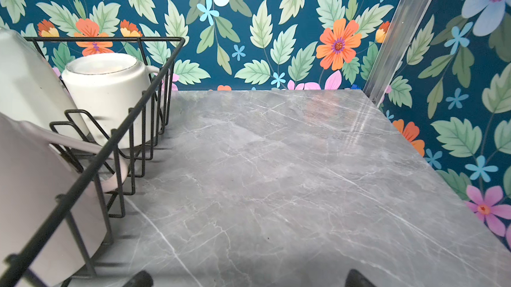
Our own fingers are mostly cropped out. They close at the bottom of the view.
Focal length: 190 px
**Question:** Should the hand be moved left or right to match up with the mug at pixel [12, 173]?
**Answer:** left

**Question:** How far should the end effector advance along its axis to be level with the mug at pixel [12, 173]? Roughly is fine.
**Answer:** about 3 centimeters

**Question:** Relative to the claw's center line in the wrist camera, how far up or down is the mug at pixel [12, 173]? Roughly is fine.
**Answer:** up 4 centimeters

